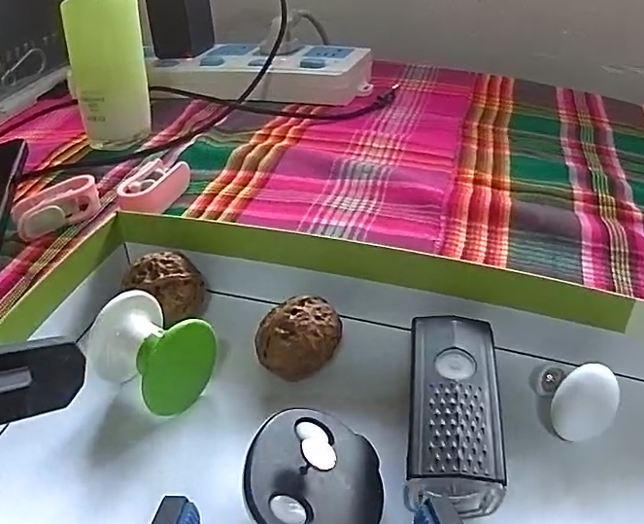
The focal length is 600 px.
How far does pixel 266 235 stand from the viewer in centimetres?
21.9

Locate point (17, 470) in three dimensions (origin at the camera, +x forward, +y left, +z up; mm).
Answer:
(172, 102, -66)

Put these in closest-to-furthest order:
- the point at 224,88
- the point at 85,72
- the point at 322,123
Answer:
the point at 85,72
the point at 322,123
the point at 224,88

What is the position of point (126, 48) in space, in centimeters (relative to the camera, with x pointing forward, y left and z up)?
(35.1, 12.1, 14.0)

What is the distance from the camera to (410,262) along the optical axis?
0.671 ft

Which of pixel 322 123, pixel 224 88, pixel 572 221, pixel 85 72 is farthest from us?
pixel 224 88

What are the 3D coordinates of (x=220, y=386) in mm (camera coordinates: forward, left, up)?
(201, 35, -43)

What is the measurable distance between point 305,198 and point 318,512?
0.624 ft

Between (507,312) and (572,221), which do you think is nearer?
(507,312)

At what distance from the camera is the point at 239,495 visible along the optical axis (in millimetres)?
165

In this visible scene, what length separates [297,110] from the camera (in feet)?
1.36

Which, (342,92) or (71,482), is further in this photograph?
(342,92)

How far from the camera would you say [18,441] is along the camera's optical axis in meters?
0.18

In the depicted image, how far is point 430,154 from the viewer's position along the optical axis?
35.1 centimetres

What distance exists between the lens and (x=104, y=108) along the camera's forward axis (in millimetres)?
363

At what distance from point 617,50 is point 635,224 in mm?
310

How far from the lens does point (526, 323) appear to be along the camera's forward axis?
200mm

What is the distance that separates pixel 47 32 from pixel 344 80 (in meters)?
0.37

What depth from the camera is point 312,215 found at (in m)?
0.29

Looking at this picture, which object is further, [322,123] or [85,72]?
[322,123]

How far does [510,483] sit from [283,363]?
0.08m

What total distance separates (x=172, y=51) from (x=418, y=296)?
13.80 inches

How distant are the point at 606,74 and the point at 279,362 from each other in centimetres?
49.4
